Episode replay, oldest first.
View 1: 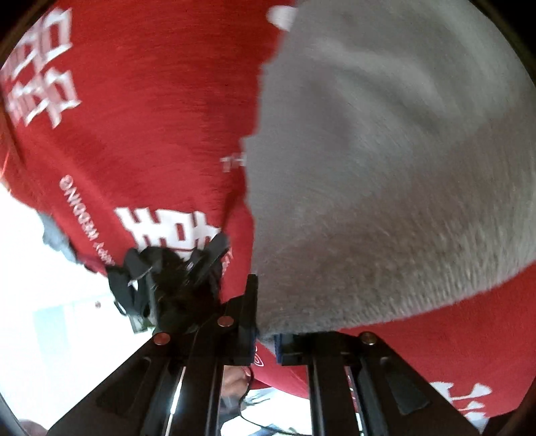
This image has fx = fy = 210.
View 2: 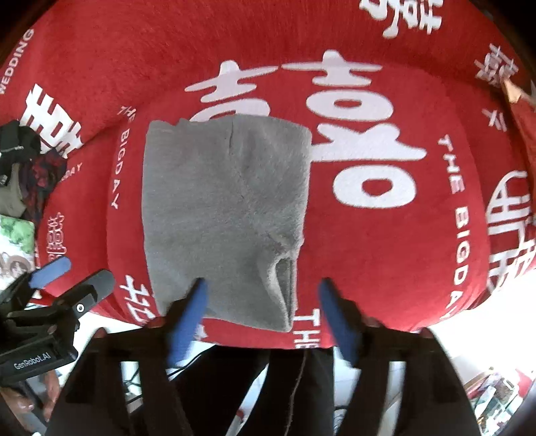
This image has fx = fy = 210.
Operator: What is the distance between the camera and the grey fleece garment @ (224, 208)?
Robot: About 23.6cm.
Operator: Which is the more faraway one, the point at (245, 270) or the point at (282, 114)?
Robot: The point at (282, 114).
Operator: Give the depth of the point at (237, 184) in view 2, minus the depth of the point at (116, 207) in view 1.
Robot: -14.8cm.
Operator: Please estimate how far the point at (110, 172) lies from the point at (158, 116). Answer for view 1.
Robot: About 17.9cm.
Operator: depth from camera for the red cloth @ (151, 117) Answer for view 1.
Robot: About 23.0cm.
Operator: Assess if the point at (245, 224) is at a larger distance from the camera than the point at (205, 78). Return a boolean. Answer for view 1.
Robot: True
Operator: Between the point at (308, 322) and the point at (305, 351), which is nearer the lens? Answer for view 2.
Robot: The point at (308, 322).
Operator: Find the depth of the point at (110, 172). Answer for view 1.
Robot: About 31.1cm.
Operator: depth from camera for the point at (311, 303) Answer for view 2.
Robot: About 26.5cm.
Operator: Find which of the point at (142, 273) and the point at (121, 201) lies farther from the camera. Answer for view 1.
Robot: The point at (142, 273).
